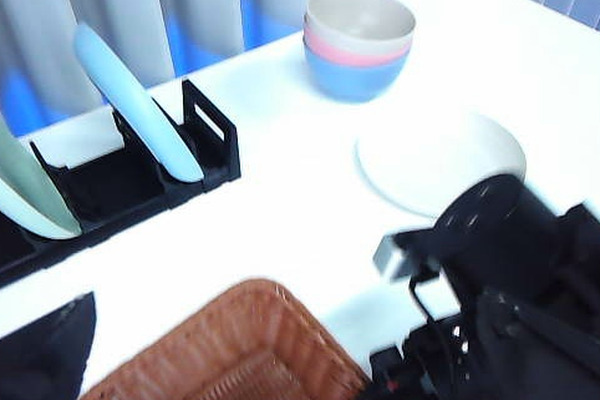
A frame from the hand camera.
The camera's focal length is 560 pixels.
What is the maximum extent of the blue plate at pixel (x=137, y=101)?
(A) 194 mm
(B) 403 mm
A

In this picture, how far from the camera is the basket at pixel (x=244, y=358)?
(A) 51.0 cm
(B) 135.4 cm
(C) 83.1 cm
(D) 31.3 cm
A

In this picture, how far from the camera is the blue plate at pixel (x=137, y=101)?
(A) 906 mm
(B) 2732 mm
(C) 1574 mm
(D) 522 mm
D

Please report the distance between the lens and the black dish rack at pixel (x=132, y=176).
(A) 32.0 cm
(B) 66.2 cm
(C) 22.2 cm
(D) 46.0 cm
B

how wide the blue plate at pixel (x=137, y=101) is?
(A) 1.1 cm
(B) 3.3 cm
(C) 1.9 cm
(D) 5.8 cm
B

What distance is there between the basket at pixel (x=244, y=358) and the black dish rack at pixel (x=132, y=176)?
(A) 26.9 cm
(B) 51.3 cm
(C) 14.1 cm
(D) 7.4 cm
A

